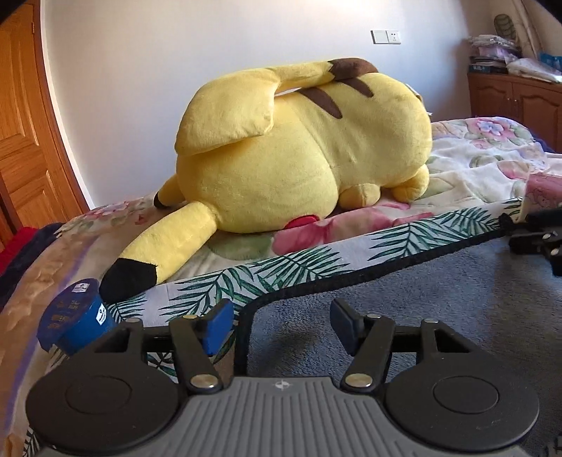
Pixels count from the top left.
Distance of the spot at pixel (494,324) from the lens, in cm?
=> 12.5 cm
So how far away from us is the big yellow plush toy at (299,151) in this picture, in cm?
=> 29.9 cm
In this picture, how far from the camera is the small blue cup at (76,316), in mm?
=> 134 mm
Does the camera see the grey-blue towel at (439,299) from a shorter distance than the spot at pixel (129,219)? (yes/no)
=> yes
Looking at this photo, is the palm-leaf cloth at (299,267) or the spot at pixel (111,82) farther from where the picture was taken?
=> the spot at pixel (111,82)
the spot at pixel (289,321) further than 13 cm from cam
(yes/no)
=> yes
